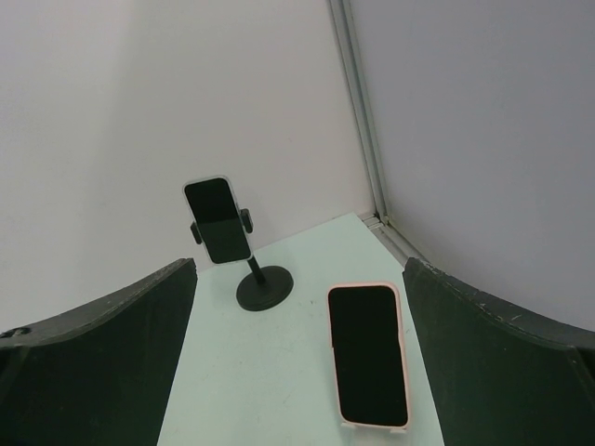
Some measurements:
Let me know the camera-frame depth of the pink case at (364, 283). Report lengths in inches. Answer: It's roughly 14.2 in from the lens.
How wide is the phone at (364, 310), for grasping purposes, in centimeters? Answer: Something like 7.0 cm.
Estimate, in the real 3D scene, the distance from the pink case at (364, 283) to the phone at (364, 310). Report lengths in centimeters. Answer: It comes to 2.7 cm.
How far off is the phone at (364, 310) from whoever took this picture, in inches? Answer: The camera is 14.2 in from the phone at (364, 310).
